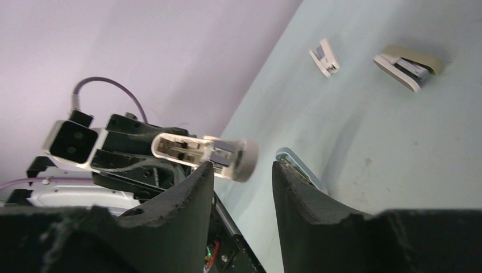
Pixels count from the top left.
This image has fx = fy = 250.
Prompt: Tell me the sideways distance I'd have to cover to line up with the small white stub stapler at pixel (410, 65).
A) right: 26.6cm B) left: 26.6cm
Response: A

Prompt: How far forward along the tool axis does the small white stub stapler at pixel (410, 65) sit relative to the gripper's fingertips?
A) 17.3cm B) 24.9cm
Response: B

